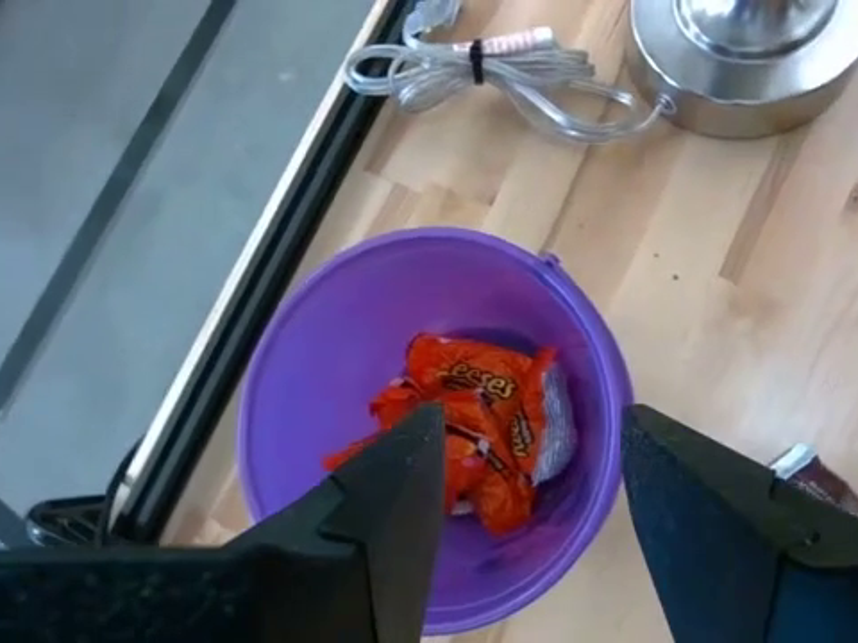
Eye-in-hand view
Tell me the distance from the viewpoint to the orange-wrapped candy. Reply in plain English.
The distance from the camera to the orange-wrapped candy is 29.1 cm.

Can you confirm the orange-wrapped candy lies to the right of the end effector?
no

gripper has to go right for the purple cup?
no

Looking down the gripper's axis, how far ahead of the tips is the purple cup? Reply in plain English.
The approach depth from the fingertips to the purple cup is about 12.6 cm.

